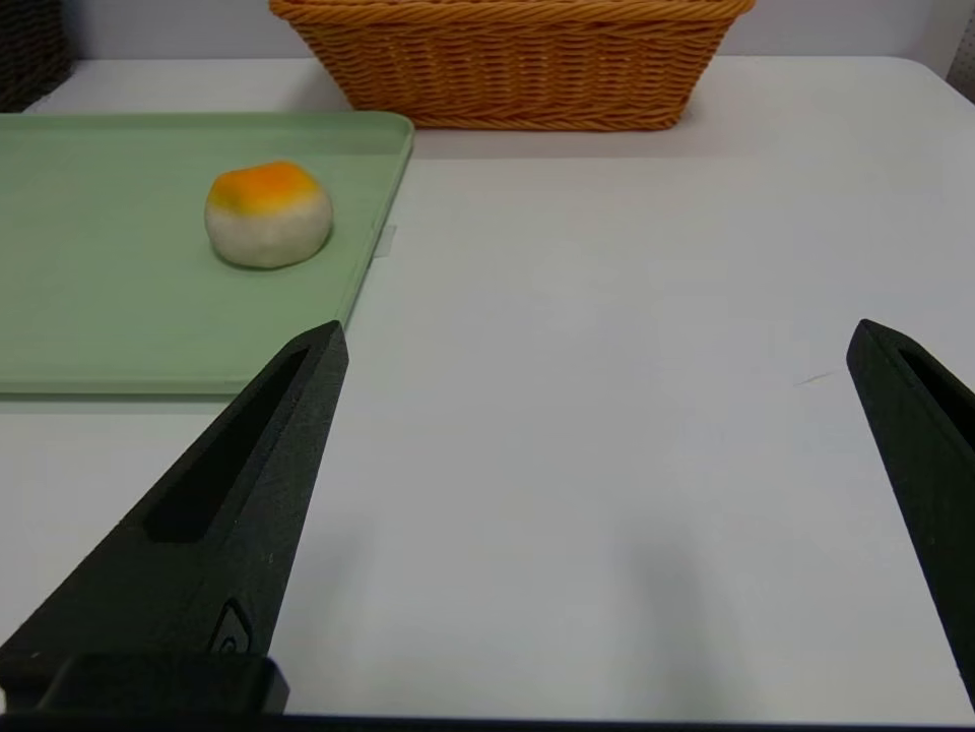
The true width of the bun is 0.061 m.
Looking through the camera, the green tray is about 0.342 m away.
The depth at the bun is 0.314 m.
